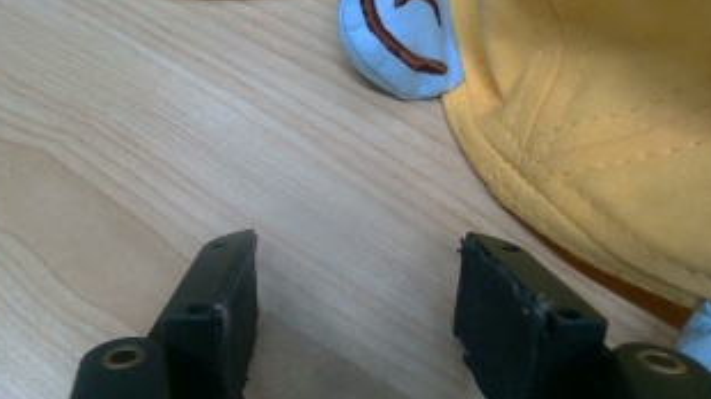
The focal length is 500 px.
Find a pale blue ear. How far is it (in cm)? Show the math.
Location: (395, 17)
Opposite edges: (342, 37), (452, 37)
Size in the image = 452 - 342 = 110 px
Actual size ~ 3.0 cm
Distance from the camera = focal length * actual size / size in the image = 500 * 3.0 / 110 = 13.6 cm
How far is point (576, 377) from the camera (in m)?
0.070
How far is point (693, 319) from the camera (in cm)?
10.7
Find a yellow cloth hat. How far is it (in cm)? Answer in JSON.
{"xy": [622, 104], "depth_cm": 11.3}
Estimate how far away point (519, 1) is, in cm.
12.3
